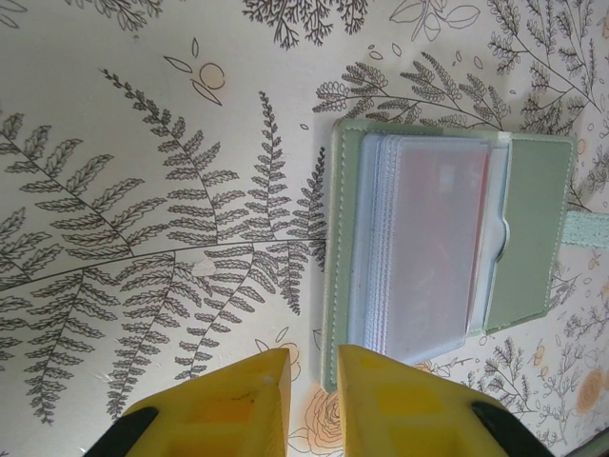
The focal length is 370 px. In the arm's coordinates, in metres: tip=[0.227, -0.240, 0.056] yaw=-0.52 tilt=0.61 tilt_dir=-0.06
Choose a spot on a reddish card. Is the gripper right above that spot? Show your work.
Reddish card: at (442, 238)
Spot straight below the gripper: (250, 308)
Offset right in the image ≈ 0.079 m
Offset up in the image ≈ 0.019 m
Image right, in the arm's axes = (cos(yaw), sin(yaw)) = (cos(-0.52), sin(-0.52)) = (0.868, -0.497)
Image up, in the arm's axes = (-sin(yaw), cos(yaw)) = (0.497, 0.868)
Move = offset right · image right + offset up · image up = 0.079 · (0.868, -0.497) + 0.019 · (0.497, 0.868) = (0.078, -0.023) m
New position = tip + move = (0.227, -0.240) + (0.078, -0.023) = (0.305, -0.263) m
Distance to move = √(0.078² + (-0.023)²) = 0.081 m
Lined up (within 0.02 m)? 0.081 ≥ 0.02, so no
